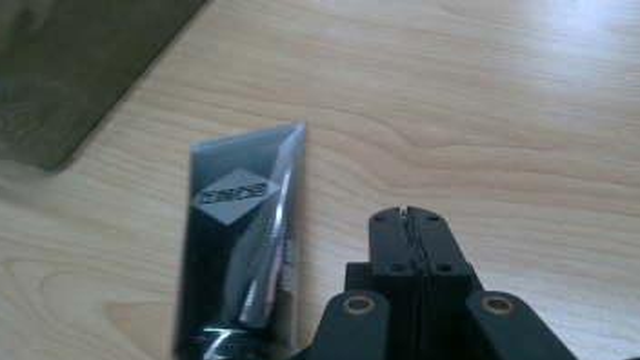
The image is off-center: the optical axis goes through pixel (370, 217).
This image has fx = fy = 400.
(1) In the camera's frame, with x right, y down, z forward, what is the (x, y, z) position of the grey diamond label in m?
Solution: (-0.061, -0.008, 0.170)
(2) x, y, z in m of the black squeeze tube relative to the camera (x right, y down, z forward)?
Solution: (-0.050, 0.013, 0.153)
